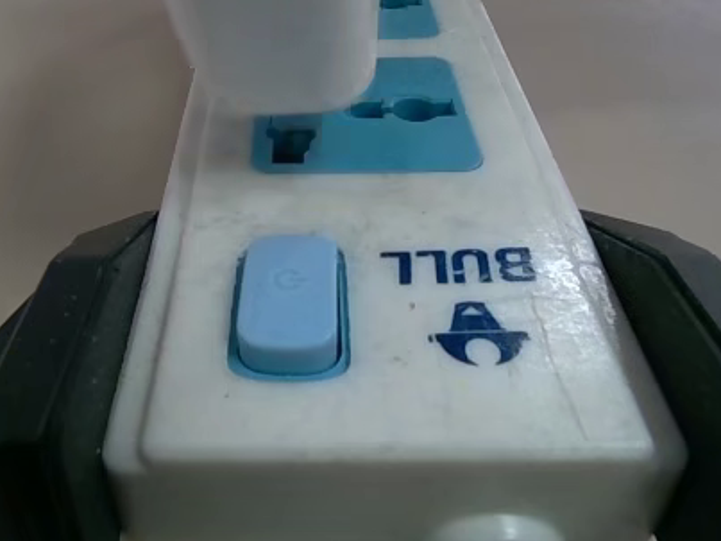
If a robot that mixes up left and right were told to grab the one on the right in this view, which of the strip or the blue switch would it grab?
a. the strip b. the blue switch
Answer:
b
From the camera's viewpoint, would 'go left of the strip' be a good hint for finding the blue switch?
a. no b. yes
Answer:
b
